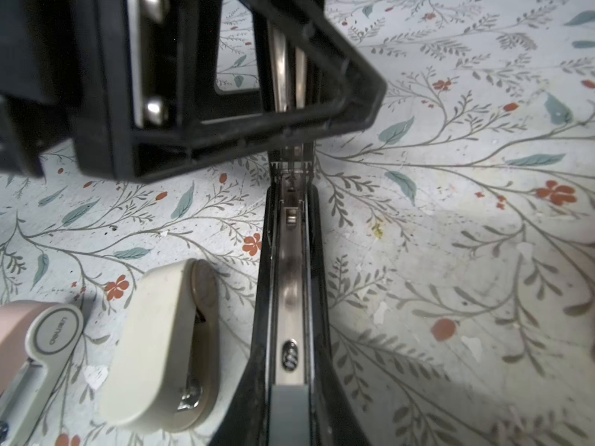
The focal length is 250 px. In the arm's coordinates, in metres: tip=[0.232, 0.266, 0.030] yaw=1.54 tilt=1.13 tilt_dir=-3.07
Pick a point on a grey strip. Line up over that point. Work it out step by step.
Grey strip: pixel (289, 409)
Spot straight below the gripper: (287, 360)
Gap right in the image ≈ 0.004 m
Gap up in the image ≈ -0.014 m
Image right, in the arm's axes = (cos(yaw), sin(yaw)) = (cos(1.54), sin(1.54)) = (0.031, 1.000)
Image up, in the arm's axes = (-sin(yaw), cos(yaw)) = (-1.000, 0.031)
Move = gap right × image right + gap up × image up = 0.004 × (0.031, 1.000) + (-0.014) × (-1.000, 0.031) = (0.014, 0.004) m
New position = tip + move = (0.232, 0.266) + (0.014, 0.004) = (0.246, 0.270) m
Distance to move = √(0.014² + 0.004²) = 0.015 m
Lined up already (within 0.02 m)? 0.015 < 0.02, so yes
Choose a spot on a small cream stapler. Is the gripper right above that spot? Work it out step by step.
Small cream stapler: pixel (163, 348)
Spot straight below the gripper: (287, 360)
Gap right in the image ≈ -0.042 m
Gap up in the image ≈ 0.003 m
Image right, in the arm's axes = (cos(yaw), sin(yaw)) = (cos(1.54), sin(1.54)) = (0.031, 1.000)
Image up, in the arm's axes = (-sin(yaw), cos(yaw)) = (-1.000, 0.031)
Move = gap right × image right + gap up × image up = -0.042 × (0.031, 1.000) + 0.003 × (-1.000, 0.031) = (-0.004, -0.042) m
New position = tip + move = (0.232, 0.266) + (-0.004, -0.042) = (0.228, 0.224) m
Distance to move = √((-0.004)² + (-0.042)²) = 0.042 m
Lined up (within 0.02 m)? 0.042 ≥ 0.02, so no
